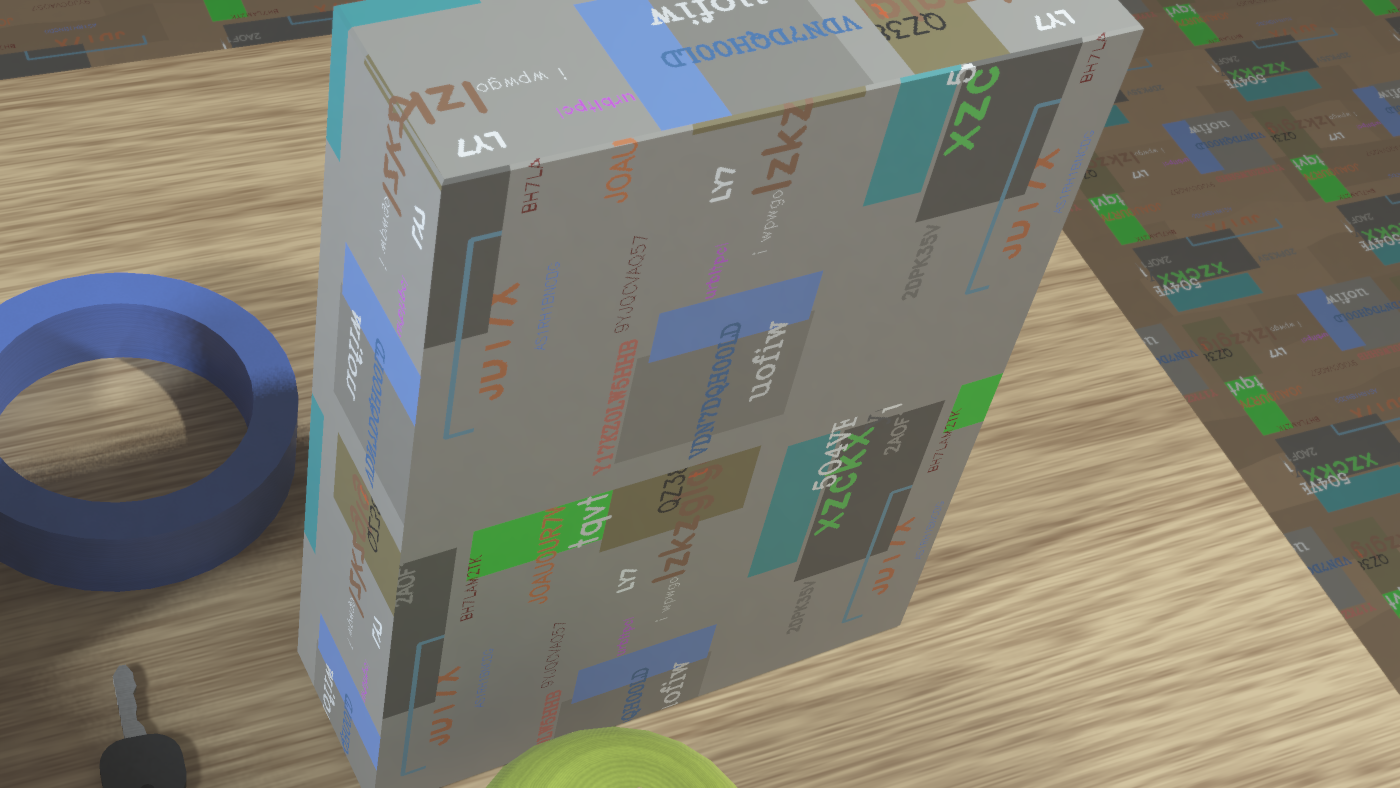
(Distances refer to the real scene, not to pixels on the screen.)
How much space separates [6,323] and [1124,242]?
1256 millimetres

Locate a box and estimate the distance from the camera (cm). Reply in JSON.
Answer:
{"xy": [658, 339], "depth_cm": 47.2}

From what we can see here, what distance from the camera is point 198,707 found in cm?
58.1

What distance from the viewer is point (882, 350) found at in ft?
1.707

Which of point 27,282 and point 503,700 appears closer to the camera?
point 503,700

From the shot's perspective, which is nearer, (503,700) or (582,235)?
(582,235)

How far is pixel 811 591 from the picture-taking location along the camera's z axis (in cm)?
59.6

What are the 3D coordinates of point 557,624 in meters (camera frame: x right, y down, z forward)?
(-0.036, 0.058, 0.543)

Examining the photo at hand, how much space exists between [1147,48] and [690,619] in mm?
1467

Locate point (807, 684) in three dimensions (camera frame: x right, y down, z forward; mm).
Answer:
(31, 84, 621)

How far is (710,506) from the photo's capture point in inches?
21.10

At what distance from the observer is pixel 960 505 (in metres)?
0.677

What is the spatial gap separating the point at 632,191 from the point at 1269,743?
1.016 ft

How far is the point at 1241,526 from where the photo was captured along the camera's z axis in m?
0.691

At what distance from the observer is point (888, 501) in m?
0.579

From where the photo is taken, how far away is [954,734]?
0.618m

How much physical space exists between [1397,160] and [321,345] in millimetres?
1567

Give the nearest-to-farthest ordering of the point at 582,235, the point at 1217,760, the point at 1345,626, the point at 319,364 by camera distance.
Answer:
the point at 582,235
the point at 319,364
the point at 1217,760
the point at 1345,626
